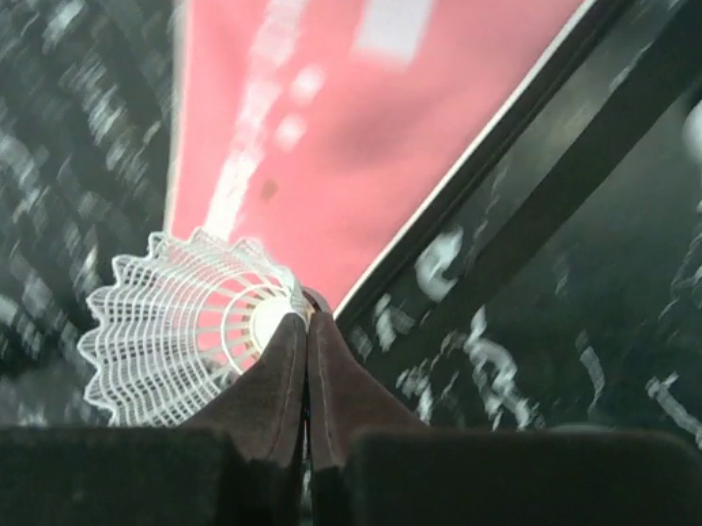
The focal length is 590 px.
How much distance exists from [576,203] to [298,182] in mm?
124

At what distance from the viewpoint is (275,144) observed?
0.896 ft

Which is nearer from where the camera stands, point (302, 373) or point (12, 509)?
point (12, 509)

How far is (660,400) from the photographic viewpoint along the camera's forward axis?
11.34 inches

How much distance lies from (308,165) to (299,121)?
0.070ft

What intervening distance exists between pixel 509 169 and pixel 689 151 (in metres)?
0.067

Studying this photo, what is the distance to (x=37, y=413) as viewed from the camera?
0.562m

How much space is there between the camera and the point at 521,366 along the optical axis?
12.14 inches

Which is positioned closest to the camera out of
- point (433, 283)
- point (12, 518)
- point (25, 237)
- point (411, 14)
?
point (12, 518)

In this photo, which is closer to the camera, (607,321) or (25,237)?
(607,321)

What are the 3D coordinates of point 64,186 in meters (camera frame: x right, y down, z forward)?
(-0.189, -0.050, 0.374)

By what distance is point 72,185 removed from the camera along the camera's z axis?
37.0 centimetres

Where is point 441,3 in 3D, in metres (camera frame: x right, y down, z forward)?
(0.034, -0.098, 0.221)

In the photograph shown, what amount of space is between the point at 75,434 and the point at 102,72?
32.7 centimetres

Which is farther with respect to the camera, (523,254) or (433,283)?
(433,283)

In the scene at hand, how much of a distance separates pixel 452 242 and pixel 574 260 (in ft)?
0.180

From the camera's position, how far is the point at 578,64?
22.5cm

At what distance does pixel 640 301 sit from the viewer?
26.6 centimetres

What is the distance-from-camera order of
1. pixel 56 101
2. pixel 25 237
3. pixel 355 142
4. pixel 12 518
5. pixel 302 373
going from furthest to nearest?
pixel 25 237, pixel 56 101, pixel 355 142, pixel 302 373, pixel 12 518

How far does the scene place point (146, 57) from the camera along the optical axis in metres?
0.298

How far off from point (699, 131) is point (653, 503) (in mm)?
212

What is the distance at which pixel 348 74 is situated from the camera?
24.5cm

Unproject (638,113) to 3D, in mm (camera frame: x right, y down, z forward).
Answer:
(109, -57, 227)
